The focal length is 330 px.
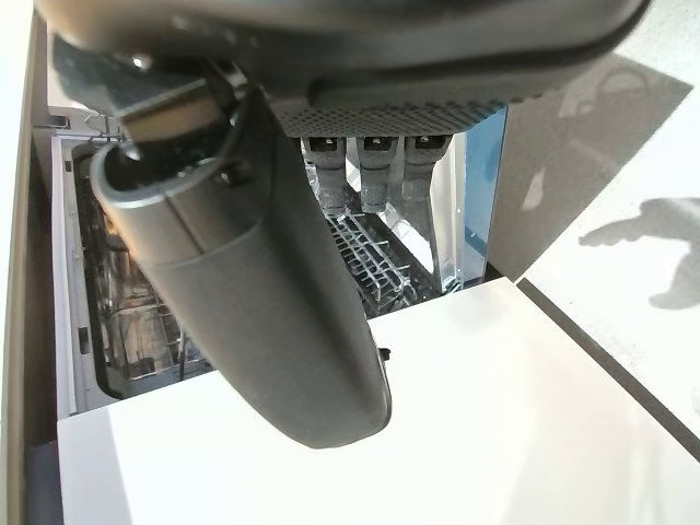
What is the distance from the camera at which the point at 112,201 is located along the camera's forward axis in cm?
5.8

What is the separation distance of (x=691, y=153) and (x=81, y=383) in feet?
2.49

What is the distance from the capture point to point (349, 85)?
0.07m

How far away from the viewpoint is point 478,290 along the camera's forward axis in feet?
1.93

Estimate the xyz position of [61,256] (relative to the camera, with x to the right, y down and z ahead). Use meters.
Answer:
(-0.342, -0.021, 0.402)

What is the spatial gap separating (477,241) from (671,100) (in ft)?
1.06

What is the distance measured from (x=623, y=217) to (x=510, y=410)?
35.2 centimetres

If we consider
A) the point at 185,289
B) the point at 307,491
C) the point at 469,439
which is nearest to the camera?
the point at 185,289

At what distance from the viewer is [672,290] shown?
482 millimetres

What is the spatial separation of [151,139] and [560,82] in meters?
0.08

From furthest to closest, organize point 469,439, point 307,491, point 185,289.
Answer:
point 469,439, point 307,491, point 185,289

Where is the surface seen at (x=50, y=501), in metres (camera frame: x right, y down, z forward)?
(-0.208, 0.159, 0.231)

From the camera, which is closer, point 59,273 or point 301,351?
point 301,351

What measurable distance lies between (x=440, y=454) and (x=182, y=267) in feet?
1.37

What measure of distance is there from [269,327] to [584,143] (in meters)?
0.67

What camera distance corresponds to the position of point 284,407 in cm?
8.6

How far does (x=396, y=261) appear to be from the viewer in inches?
24.78

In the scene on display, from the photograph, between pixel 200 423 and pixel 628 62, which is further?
pixel 628 62

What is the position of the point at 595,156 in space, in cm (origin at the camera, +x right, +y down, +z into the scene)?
(40.0, -18.9, 53.8)

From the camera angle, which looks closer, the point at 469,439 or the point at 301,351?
the point at 301,351

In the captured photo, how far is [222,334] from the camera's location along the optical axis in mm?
71

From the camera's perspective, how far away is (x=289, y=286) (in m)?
0.07

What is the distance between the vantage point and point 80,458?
0.26 metres
